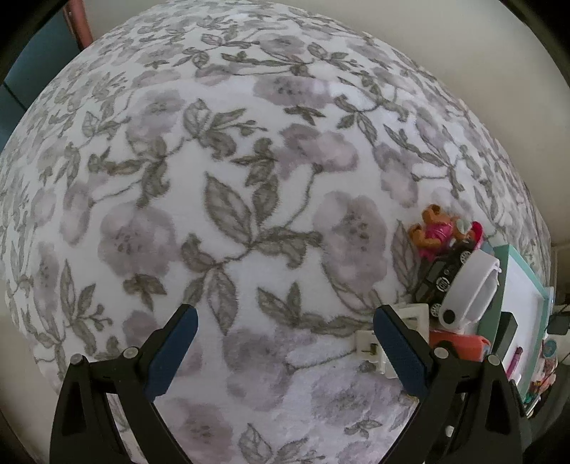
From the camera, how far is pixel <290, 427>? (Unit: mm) Approx. 124 mm.
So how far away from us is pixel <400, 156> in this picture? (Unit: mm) Approx. 177 mm.
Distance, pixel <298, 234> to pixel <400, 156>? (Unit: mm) Approx. 131 mm.
